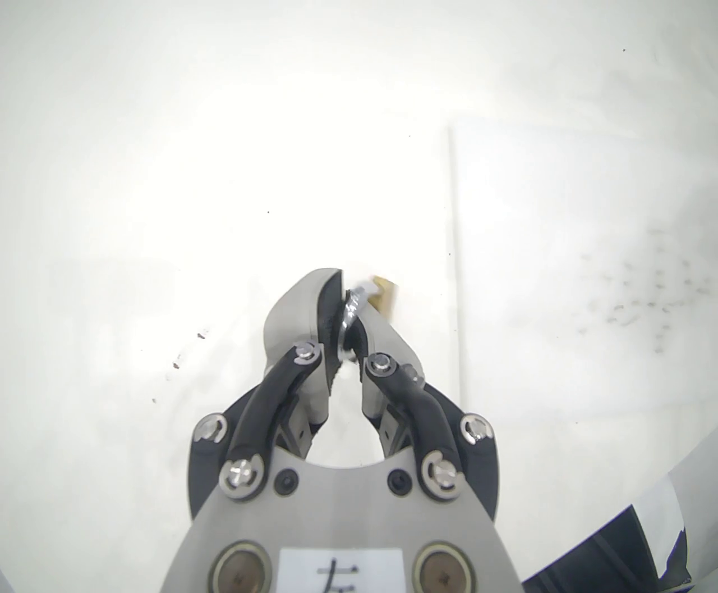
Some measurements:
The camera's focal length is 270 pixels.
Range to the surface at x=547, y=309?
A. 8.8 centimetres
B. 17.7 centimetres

B

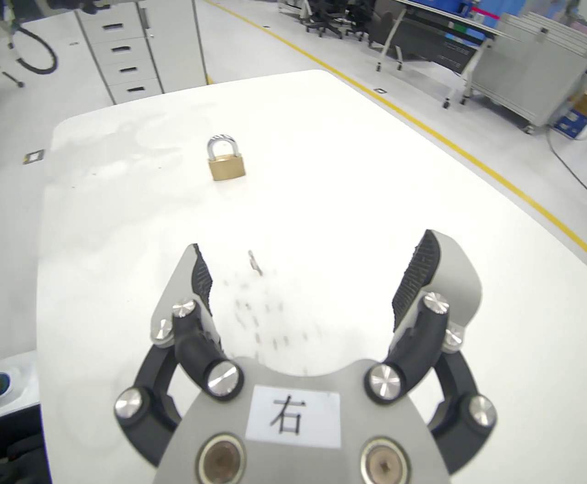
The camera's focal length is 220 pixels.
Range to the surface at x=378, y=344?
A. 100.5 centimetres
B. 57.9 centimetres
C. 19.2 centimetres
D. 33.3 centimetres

C

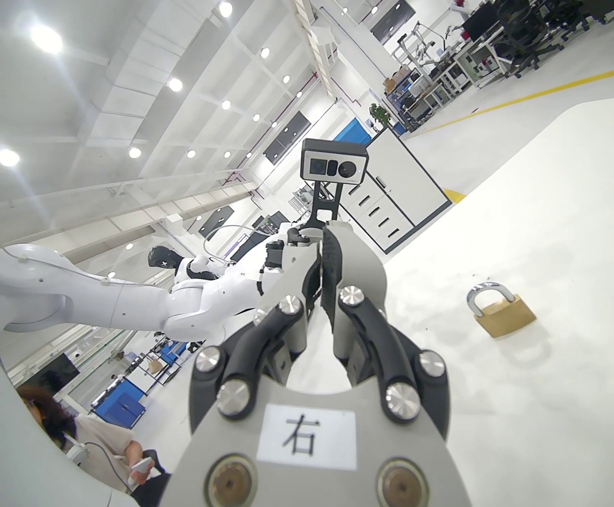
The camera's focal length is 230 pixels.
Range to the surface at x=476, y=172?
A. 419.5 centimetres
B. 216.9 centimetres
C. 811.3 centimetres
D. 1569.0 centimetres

B

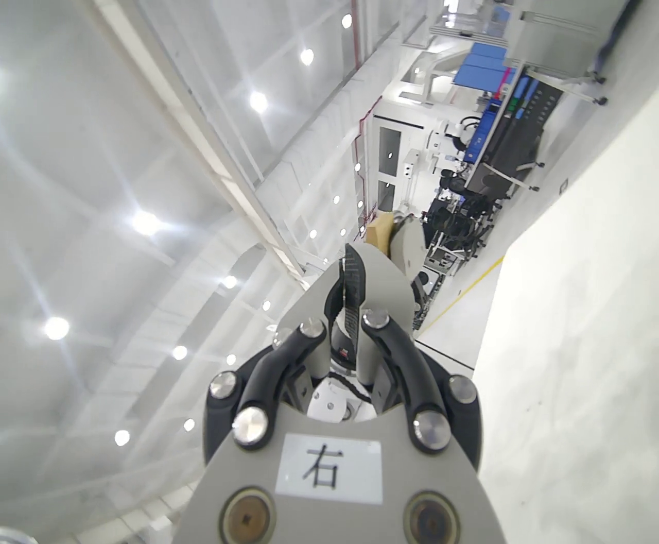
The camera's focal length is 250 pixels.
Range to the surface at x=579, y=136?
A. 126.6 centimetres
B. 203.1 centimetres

B

